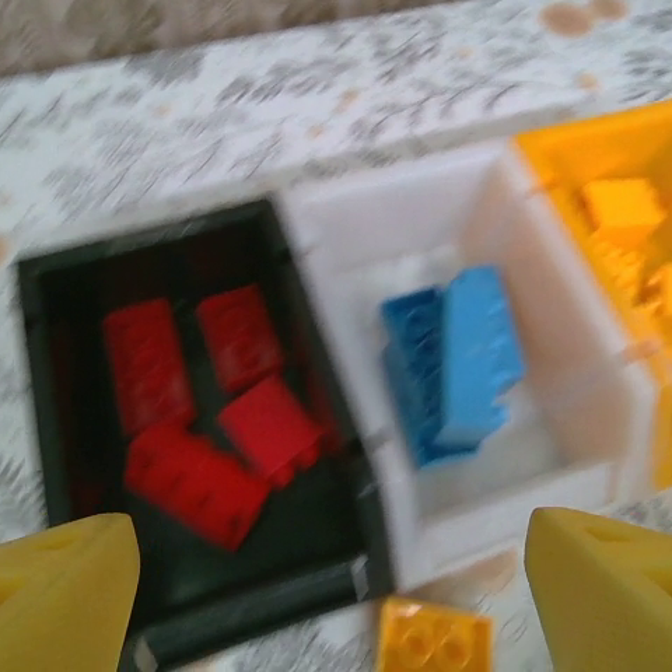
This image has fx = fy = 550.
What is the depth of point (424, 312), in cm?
26.4
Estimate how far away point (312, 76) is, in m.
0.392
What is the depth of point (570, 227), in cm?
25.1
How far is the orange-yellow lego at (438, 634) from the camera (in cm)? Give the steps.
Actual size ≈ 4.9 cm
Edge pixels: (380, 634), (492, 634)
Size in the image = 492 − 380 = 112 px
Distance = focal length × actual size / size in the image = 550 × 4.9 / 112 = 24.1 cm
